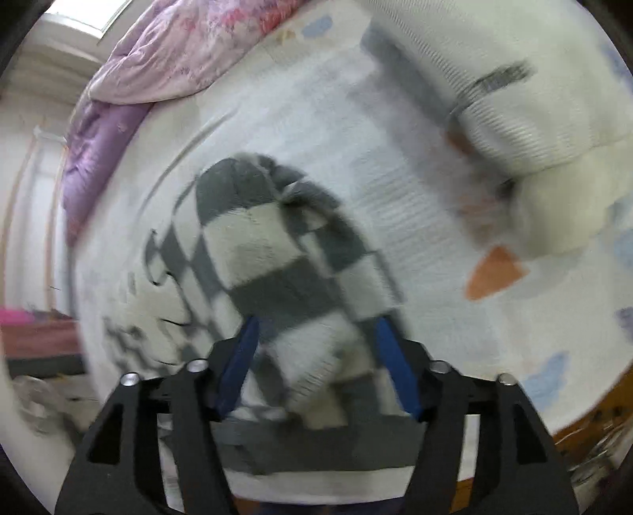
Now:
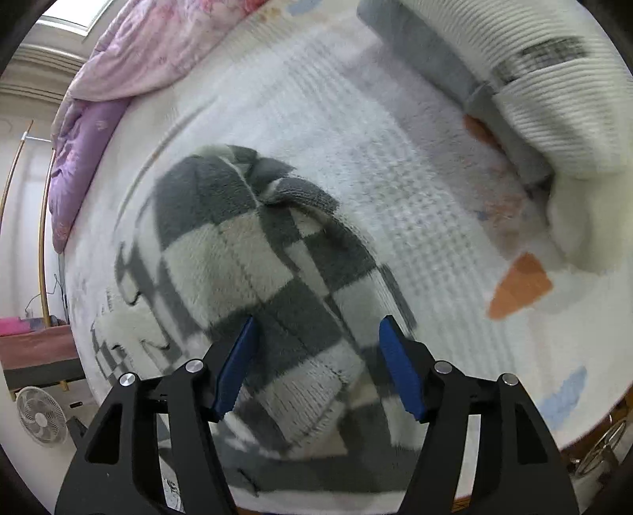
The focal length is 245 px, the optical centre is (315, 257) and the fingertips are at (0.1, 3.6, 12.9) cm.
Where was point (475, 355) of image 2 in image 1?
[458, 332]
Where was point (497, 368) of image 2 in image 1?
[479, 344]
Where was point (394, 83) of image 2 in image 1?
[390, 105]
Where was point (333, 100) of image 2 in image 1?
[339, 117]
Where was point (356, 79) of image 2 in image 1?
[359, 101]
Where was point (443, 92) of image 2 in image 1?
[429, 113]
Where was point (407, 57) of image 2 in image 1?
[402, 82]
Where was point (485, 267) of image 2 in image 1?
[464, 255]
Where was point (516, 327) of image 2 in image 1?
[494, 308]
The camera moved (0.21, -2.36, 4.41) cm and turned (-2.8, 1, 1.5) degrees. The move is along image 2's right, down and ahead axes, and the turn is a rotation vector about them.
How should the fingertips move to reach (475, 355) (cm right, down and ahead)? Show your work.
Same point in image 1: (458, 332)
Lens distortion: too large to triangulate
Depth by eye ≈ 16.2 cm
Right of the camera ≈ 13.5 cm
Down from the camera ≈ 8.3 cm
From the fingertips = (right, down, depth) − fingertips = (13.5, 8.3, 16.2) − (0.1, 3.6, 12.9) = (13.4, 4.7, 3.3) cm
Would closing now pinch that exact spot? no
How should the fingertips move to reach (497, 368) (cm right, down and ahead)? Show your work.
Same point in image 1: (479, 344)
Lens distortion: too large to triangulate
Depth by eye ≈ 15.3 cm
Right of the camera ≈ 15.9 cm
Down from the camera ≈ 9.7 cm
From the fingertips = (right, down, depth) − fingertips = (15.9, 9.7, 15.3) − (0.1, 3.6, 12.9) = (15.8, 6.1, 2.4) cm
Would closing now pinch that exact spot? no
